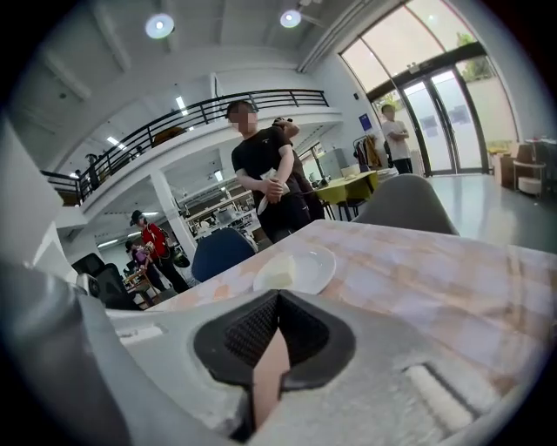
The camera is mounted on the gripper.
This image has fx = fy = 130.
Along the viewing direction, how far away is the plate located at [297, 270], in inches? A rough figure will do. It's 9 in away.
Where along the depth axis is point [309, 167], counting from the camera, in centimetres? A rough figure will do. Depth: 501 cm.
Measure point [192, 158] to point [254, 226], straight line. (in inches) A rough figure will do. approx 80 in
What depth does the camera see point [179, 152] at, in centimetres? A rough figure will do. I'd estimate 202 cm.
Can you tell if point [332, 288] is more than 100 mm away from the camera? Yes.
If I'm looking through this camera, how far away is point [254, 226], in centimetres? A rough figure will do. I'd estimate 296 cm.
